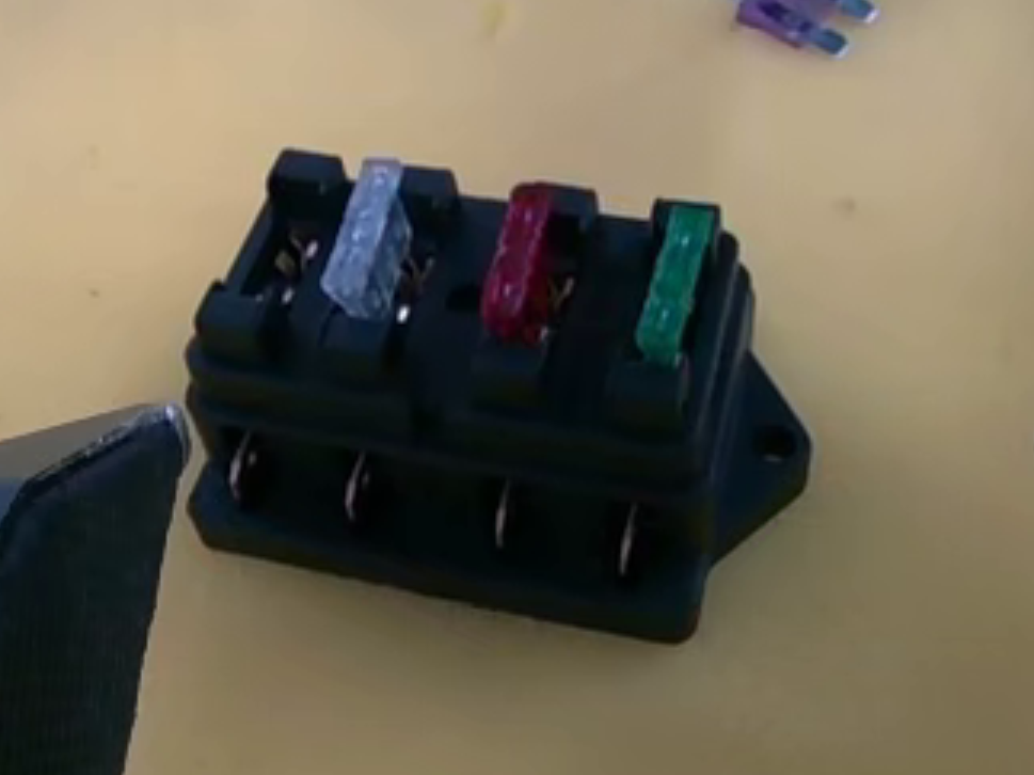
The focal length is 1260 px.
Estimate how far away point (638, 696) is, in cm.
14.4
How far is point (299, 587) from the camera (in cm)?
15.6
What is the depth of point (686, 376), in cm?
13.1
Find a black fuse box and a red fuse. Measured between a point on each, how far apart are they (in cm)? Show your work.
Black fuse box: pixel (555, 478), depth ≈ 13.5 cm
Red fuse: pixel (520, 270), depth ≈ 13.5 cm
Difference in the image plane ≈ 2.3 cm
Depth difference = 13.5 − 13.5 = 0.0 cm
Distance = √(difference in the image plane² + depth difference²) = √(2.3² + 0.0²) = 2.3 cm
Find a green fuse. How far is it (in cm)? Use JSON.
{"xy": [693, 222], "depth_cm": 13.7}
